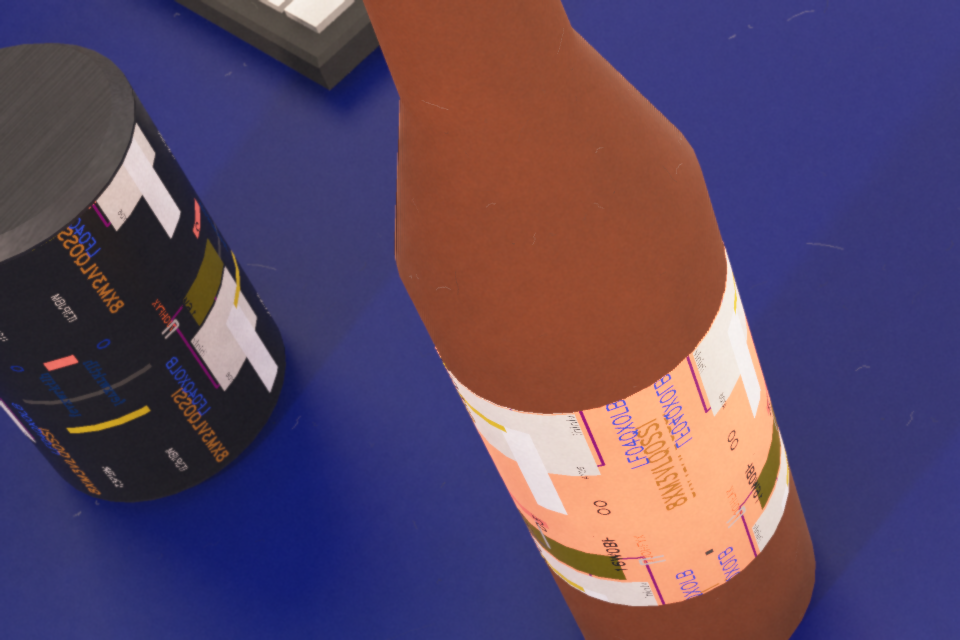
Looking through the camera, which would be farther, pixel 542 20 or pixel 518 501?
pixel 518 501

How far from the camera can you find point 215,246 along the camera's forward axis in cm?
50.0

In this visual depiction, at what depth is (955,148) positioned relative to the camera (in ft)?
1.712

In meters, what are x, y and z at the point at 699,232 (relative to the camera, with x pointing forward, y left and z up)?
(0.351, -0.040, 0.016)

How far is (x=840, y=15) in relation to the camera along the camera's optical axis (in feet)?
1.850

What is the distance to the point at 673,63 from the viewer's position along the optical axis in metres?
0.572

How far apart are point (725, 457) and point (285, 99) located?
0.267 meters

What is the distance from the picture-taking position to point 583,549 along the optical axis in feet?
1.326

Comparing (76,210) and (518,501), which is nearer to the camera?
(518,501)

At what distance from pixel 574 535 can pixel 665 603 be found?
1.22 inches

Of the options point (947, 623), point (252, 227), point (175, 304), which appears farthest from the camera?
point (252, 227)

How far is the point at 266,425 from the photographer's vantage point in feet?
1.746

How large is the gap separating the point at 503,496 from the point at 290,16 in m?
0.195

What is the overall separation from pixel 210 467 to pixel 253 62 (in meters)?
0.163

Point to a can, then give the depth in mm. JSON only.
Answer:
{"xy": [118, 290], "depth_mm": 466}

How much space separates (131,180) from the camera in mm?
458

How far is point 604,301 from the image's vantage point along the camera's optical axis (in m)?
0.340

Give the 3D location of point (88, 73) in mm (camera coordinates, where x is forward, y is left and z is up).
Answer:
(470, 96, 60)
